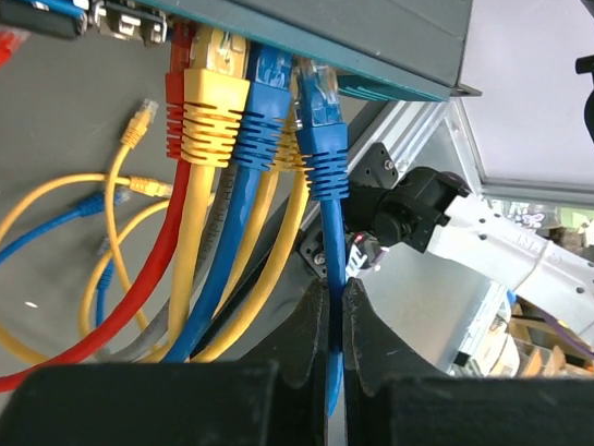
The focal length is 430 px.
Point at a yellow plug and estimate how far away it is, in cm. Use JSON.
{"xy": [140, 122], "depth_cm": 35.2}
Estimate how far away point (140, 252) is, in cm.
38.0
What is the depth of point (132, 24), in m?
0.085
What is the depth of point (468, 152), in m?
0.780
